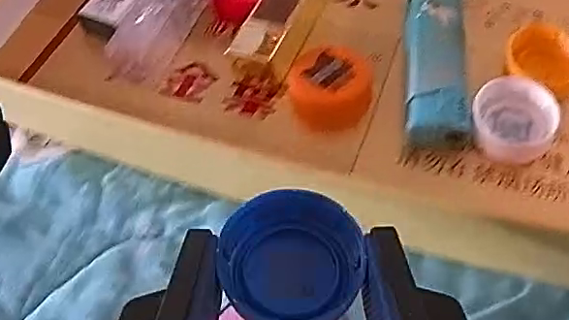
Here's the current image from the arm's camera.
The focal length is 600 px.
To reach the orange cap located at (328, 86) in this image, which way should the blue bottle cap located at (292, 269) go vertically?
up
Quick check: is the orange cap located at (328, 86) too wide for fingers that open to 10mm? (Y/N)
Y
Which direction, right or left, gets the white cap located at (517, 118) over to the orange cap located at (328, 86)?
left
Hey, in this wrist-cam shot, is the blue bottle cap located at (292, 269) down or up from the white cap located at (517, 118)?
down
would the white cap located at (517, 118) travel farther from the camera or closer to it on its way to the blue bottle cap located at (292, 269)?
closer
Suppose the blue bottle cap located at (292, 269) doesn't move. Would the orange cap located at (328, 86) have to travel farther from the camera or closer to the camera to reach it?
closer
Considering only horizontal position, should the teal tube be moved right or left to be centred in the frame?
left
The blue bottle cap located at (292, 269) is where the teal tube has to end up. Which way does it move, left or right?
left
